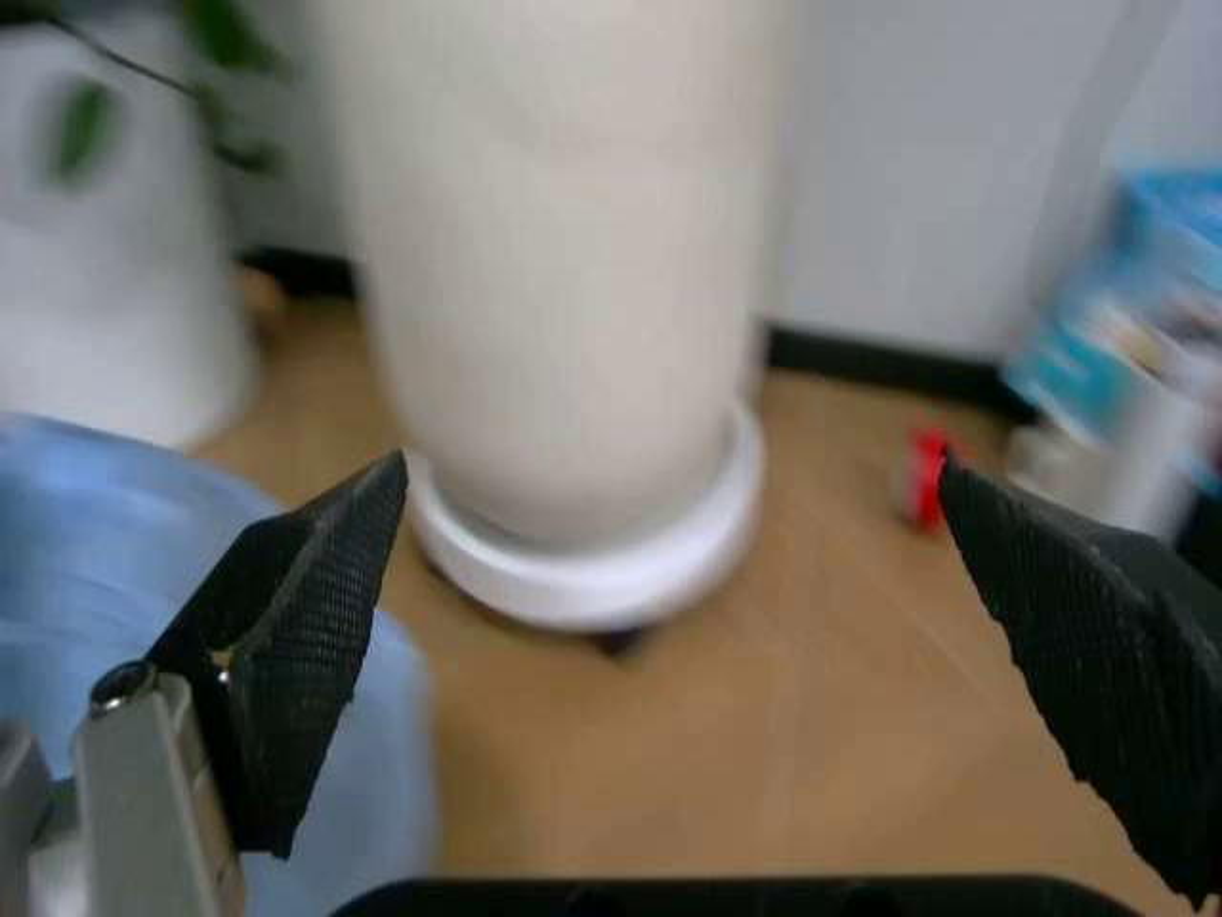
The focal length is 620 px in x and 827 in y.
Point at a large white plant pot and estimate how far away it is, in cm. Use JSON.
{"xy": [558, 161], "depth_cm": 41.1}
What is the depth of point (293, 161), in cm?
115.8
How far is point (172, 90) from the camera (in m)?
0.78
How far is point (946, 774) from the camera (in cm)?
55.4
